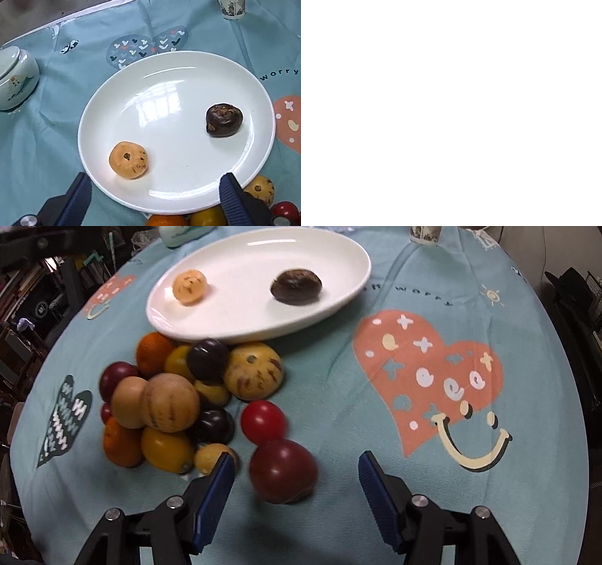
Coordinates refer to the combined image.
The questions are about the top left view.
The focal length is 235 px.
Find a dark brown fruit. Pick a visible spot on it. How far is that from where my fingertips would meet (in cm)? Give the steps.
Where the fingertips would meet: at (154, 176), depth ~ 13.1 cm
Dark brown fruit: at (224, 119), depth ~ 27.6 cm
Forward = object depth - fingertip depth = 27.6 - 13.1 = 14.5 cm
Right of the fingertips ~ 8.5 cm
Down from the fingertips ~ -2.8 cm
Total distance = sqrt(forward**2 + right**2 + down**2) = sqrt(14.5**2 + 8.5**2 + (-2.8)**2) = 17.0 cm
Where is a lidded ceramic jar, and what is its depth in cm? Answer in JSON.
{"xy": [8, 79], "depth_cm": 37.1}
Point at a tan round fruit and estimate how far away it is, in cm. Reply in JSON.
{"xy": [128, 160], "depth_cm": 26.4}
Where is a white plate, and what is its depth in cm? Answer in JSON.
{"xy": [178, 86], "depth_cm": 35.6}
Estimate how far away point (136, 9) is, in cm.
53.0
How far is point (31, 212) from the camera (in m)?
0.27
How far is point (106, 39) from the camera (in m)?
0.48
